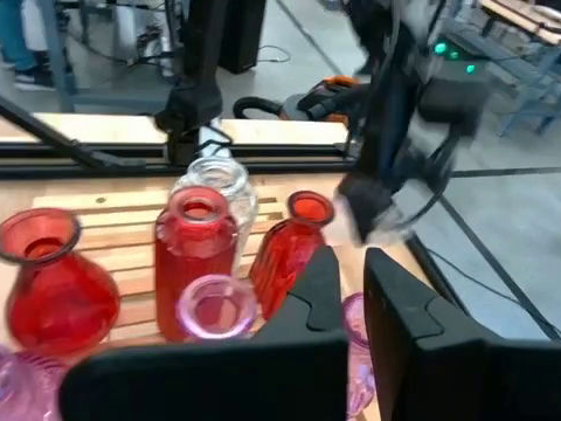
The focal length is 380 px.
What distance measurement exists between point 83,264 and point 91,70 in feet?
7.02

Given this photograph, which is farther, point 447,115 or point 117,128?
point 117,128

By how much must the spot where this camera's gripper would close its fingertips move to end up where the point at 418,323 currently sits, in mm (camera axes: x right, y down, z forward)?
(4, 2, -45)

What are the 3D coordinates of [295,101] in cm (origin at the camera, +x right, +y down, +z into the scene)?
(7.3, -51.9, 179.3)

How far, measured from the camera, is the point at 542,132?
320.4 centimetres

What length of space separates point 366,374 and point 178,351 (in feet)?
0.77

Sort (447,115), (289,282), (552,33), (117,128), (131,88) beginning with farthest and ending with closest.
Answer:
(552,33)
(131,88)
(117,128)
(447,115)
(289,282)

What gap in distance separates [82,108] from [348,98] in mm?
1339

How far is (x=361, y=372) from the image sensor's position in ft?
0.79

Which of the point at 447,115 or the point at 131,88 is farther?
the point at 131,88

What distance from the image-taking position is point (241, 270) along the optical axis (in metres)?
0.36

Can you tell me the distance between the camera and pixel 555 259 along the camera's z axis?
6.649 ft

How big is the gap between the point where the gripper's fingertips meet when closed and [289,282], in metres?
0.20

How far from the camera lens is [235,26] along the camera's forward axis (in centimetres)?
262.8

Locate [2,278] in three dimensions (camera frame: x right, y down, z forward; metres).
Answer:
(-0.341, 0.084, 0.496)

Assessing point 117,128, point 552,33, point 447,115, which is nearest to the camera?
point 447,115

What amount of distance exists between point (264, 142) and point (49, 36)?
134.3cm

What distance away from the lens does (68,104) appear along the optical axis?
6.046ft

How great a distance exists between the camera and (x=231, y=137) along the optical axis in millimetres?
797

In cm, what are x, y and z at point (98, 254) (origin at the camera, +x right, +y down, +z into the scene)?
(-15.9, 3.8, 34.7)

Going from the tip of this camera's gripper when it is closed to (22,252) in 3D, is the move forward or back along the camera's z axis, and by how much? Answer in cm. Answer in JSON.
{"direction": "forward", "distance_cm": 11.9}

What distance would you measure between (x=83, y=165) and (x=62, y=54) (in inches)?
52.91

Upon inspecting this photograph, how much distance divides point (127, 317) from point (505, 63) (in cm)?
350.1

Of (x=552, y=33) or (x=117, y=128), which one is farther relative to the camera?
(x=552, y=33)

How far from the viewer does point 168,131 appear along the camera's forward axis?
2.152ft

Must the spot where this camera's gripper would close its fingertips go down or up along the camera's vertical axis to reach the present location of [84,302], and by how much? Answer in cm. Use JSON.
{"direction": "down", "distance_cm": 4.2}

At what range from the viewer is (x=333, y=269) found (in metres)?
0.09
